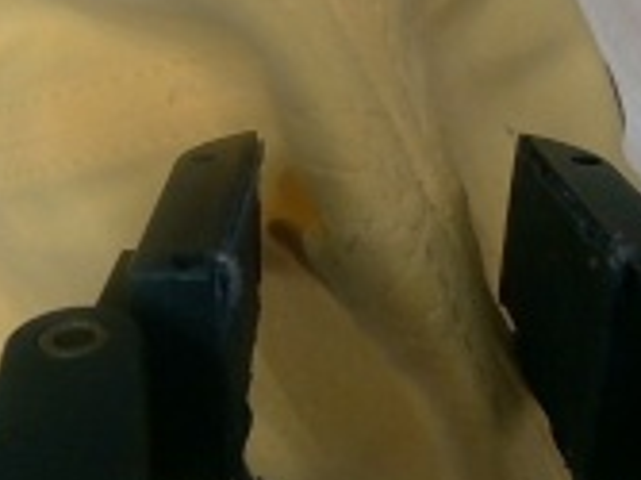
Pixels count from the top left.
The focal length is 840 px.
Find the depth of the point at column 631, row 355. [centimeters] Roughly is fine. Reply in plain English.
The point at column 631, row 355 sits 8 cm from the camera.

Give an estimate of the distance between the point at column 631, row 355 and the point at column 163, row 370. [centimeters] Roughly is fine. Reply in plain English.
A straight line from the point at column 631, row 355 to the point at column 163, row 370 would be 4 cm long.

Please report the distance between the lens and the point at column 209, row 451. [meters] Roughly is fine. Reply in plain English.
The point at column 209, row 451 is at a depth of 0.08 m.

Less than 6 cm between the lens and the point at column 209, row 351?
No

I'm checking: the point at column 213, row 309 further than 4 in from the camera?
No

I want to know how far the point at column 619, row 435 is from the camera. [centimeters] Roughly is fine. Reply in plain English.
The range from the camera to the point at column 619, row 435 is 8 cm.

